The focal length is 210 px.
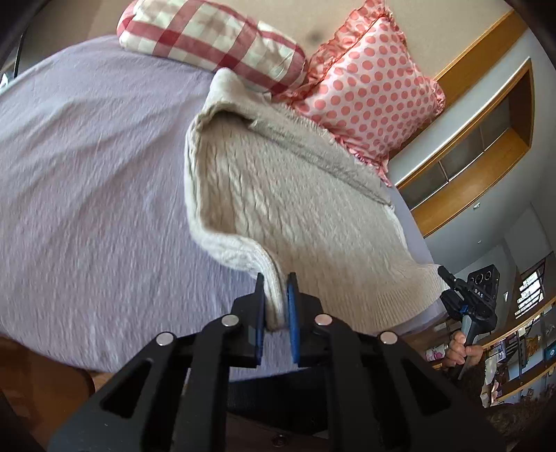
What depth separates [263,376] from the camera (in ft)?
0.371

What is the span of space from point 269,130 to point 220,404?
1.004ft

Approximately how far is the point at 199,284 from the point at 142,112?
18.8 cm

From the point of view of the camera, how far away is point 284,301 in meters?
0.100

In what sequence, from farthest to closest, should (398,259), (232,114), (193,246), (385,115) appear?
1. (385,115)
2. (398,259)
3. (232,114)
4. (193,246)

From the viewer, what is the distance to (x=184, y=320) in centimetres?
10.7

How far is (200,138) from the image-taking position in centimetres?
18.6

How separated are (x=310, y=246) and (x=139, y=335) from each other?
0.545 ft

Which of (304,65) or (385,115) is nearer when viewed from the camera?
(304,65)

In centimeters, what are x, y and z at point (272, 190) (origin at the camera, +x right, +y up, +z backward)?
(-0.4, 4.0, -22.2)

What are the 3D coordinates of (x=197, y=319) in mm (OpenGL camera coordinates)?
(-47, -53, -112)

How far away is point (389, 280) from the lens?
0.916 feet

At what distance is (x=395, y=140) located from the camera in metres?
0.608

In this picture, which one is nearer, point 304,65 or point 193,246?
point 193,246

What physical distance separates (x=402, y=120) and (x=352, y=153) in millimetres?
218

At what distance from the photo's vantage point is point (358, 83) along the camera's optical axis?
428mm

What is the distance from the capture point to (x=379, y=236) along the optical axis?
0.346 meters
